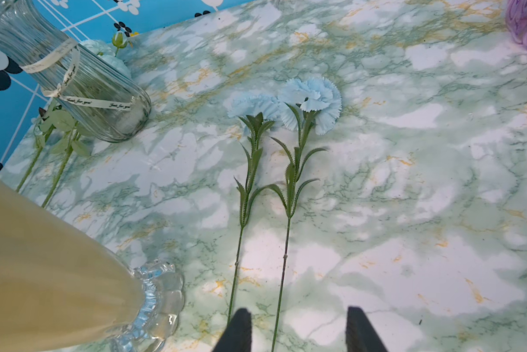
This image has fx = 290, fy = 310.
[INFO] Wrist image vertical direction from the gripper axis for the vase located at 2,20: up
[INFO] the vase located at 2,20 offset from gripper (L/R): left by 0.329 m
[INFO] fingertips to the vase located at 2,20 along approach axis: 0.291 m
